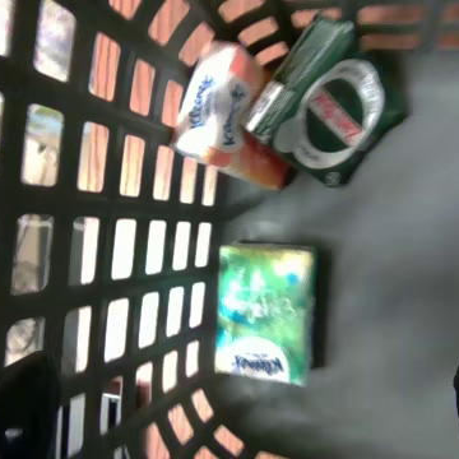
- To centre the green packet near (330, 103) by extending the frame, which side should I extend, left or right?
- right
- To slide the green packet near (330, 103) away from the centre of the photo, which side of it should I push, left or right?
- left
